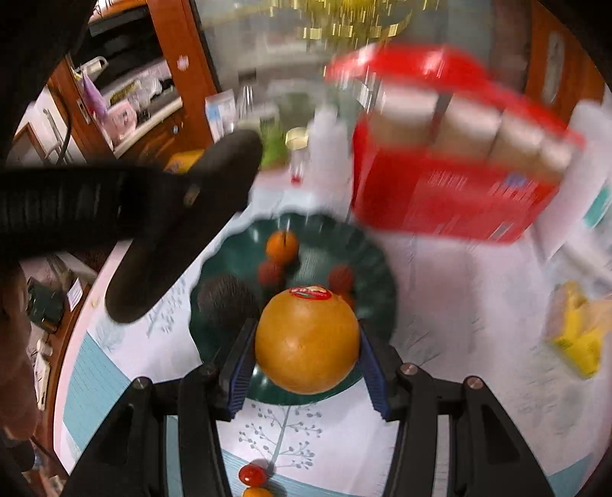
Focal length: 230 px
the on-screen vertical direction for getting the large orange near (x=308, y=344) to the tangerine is up
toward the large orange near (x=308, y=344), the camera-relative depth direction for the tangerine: closer
